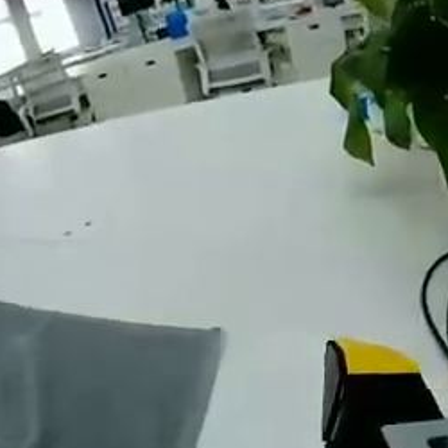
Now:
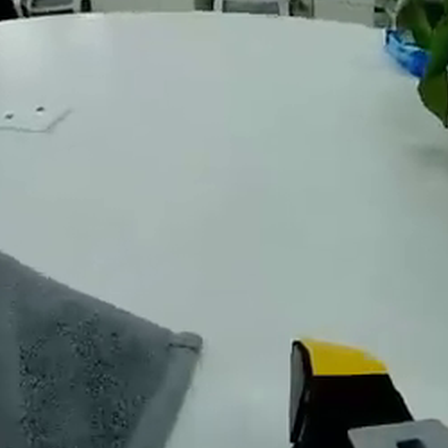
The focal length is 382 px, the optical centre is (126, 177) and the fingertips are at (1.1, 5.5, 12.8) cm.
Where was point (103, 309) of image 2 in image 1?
[152, 330]
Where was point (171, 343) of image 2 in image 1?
[204, 340]
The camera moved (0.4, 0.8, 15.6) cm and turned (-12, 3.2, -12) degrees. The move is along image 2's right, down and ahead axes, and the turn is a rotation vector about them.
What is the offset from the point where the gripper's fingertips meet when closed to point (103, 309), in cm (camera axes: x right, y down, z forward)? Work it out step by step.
Same point in image 1: (152, 330)
Lens distortion: too large to triangulate
Depth ≈ 18.5 cm
Right of the camera ≈ -1.2 cm
Down from the camera ≈ 6.7 cm
Offset = (right, down, depth) - fingertips = (-1.2, 6.7, 18.5) - (1.1, 5.5, 12.8) = (-2.3, 1.2, 5.7) cm
Between the fingers? no
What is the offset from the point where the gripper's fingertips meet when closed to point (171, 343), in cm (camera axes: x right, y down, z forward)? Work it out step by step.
Same point in image 1: (204, 340)
Lens distortion: too large to triangulate
Depth ≈ 16.5 cm
Right of the camera ≈ 2.1 cm
Down from the camera ≈ 7.8 cm
Offset = (right, down, depth) - fingertips = (2.1, 7.8, 16.5) - (1.1, 5.5, 12.8) = (1.0, 2.3, 3.7) cm
Between the fingers? no
